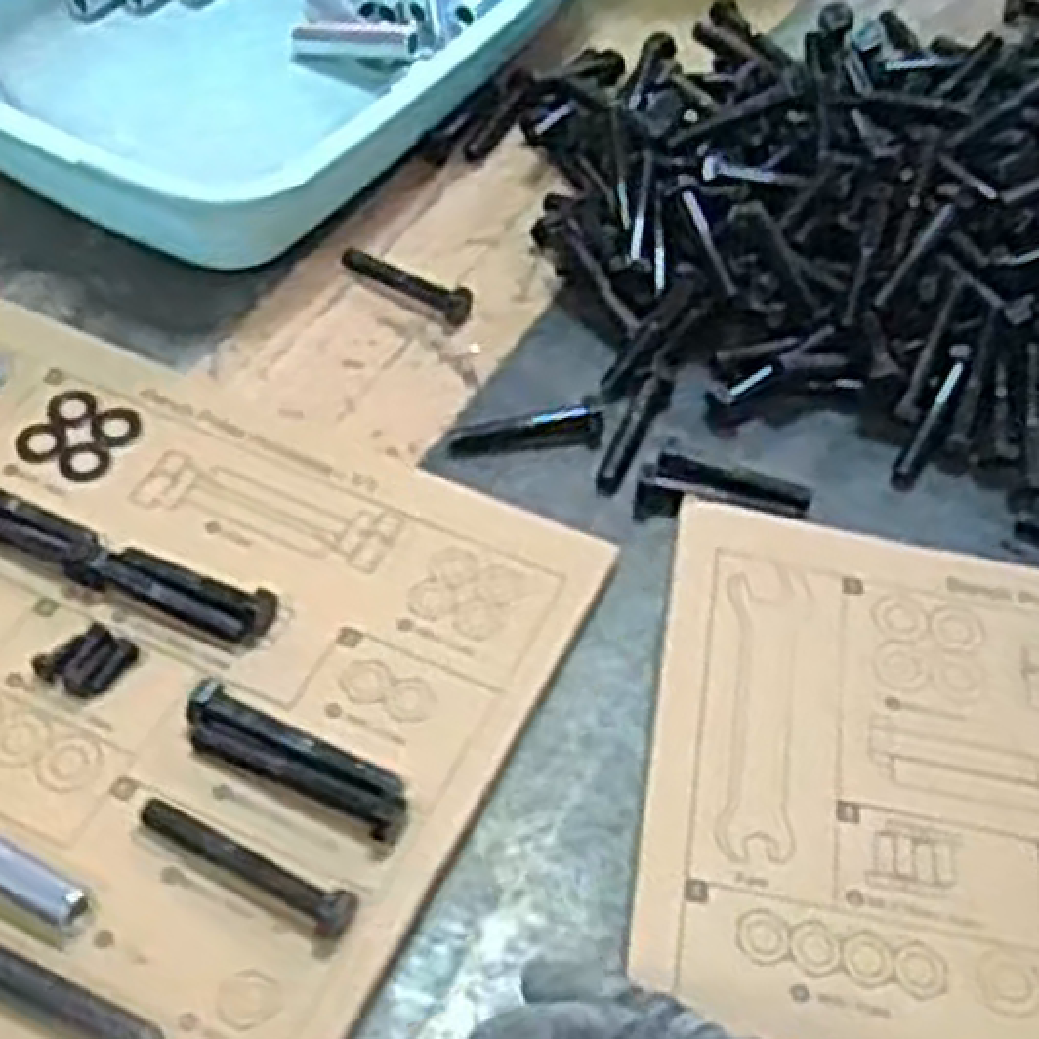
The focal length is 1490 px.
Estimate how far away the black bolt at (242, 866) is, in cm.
44.9
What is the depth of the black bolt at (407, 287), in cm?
62.7
